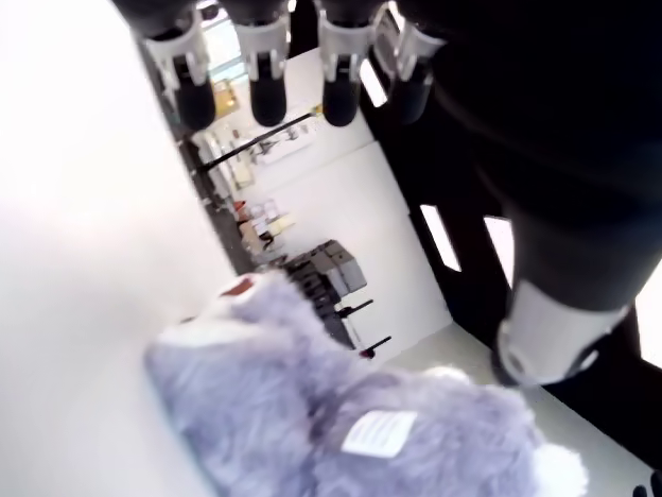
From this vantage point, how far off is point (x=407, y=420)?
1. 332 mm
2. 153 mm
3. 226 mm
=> 2
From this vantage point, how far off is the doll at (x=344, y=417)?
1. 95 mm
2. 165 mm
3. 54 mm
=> 2
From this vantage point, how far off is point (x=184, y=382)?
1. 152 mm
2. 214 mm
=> 1
